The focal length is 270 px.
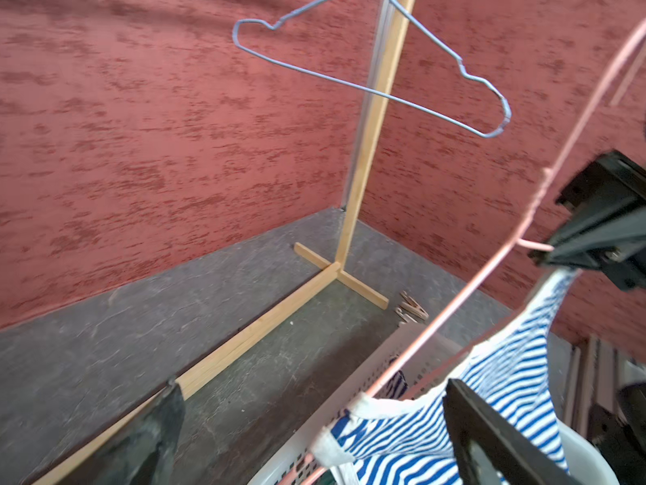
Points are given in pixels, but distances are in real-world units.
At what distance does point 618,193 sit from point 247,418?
18.29 inches

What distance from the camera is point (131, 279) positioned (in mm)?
563

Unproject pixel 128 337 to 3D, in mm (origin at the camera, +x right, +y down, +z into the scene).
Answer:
(-328, 149, 447)

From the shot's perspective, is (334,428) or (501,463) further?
(334,428)

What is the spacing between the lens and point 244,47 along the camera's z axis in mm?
511

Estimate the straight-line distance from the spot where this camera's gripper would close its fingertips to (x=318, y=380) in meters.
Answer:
0.389

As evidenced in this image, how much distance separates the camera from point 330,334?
52.5 centimetres

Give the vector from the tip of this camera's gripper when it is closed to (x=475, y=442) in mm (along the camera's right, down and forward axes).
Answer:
(48, 5, -14)

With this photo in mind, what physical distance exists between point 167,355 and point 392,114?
0.806m

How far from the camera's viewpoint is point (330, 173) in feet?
2.898

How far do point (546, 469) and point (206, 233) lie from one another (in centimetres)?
67.2

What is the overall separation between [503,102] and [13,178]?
2.925 feet

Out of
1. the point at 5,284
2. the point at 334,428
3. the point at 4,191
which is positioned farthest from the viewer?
the point at 5,284

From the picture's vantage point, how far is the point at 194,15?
43.3 centimetres

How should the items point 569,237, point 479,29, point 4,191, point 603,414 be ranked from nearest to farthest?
point 569,237 < point 4,191 < point 603,414 < point 479,29

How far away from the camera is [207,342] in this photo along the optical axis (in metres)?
0.467

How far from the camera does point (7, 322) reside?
442 millimetres

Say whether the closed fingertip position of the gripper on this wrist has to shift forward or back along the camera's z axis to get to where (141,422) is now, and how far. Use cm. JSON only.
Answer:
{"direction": "back", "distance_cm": 2.2}

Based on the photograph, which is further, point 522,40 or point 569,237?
point 522,40

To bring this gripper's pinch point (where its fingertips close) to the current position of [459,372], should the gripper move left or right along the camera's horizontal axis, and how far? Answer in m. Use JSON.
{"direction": "right", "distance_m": 0.108}

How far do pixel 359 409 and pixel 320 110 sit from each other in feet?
2.354

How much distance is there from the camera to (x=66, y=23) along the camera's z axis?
1.112 feet

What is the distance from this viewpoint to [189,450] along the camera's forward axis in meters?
0.341

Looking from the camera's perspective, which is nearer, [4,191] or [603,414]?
[4,191]

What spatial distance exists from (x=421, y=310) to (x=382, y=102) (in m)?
0.410

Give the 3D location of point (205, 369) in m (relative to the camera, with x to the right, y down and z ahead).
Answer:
(-0.171, 0.172, 0.391)

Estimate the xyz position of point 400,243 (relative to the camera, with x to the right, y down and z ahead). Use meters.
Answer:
(0.262, 0.002, 0.931)
